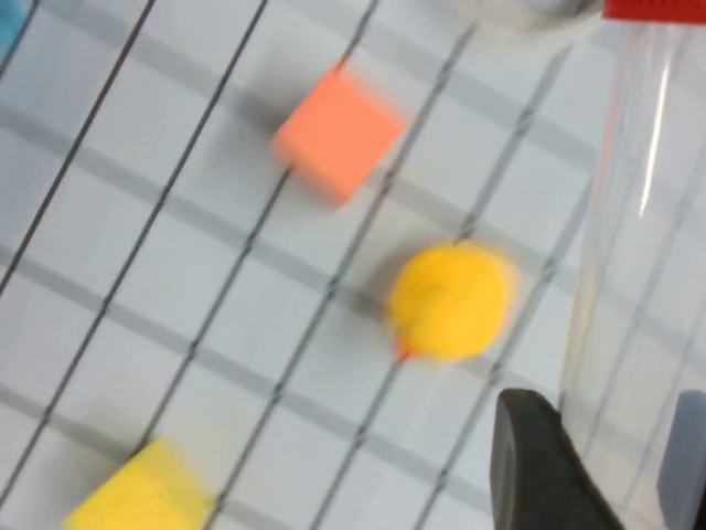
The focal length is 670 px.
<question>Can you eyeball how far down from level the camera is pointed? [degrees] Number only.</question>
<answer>86</answer>
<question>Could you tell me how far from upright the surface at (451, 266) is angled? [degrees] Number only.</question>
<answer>52</answer>
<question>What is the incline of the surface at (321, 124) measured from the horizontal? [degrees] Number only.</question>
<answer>6</answer>
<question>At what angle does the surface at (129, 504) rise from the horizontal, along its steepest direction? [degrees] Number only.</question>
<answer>3</answer>
